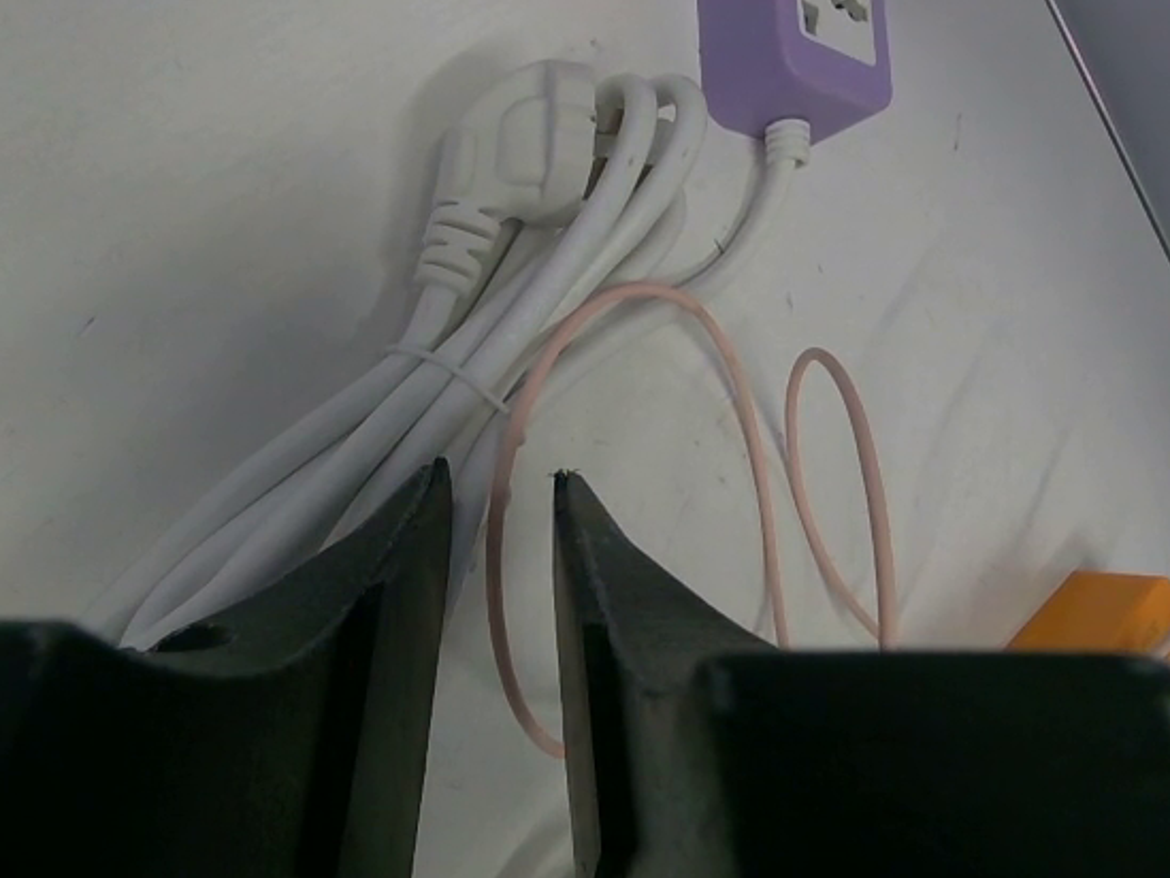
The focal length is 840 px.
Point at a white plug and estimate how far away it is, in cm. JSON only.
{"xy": [516, 160], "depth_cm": 17.0}
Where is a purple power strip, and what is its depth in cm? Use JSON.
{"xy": [766, 73], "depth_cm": 23.3}
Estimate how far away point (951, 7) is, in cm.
33.2
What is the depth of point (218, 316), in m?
0.163
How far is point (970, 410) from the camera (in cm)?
30.2
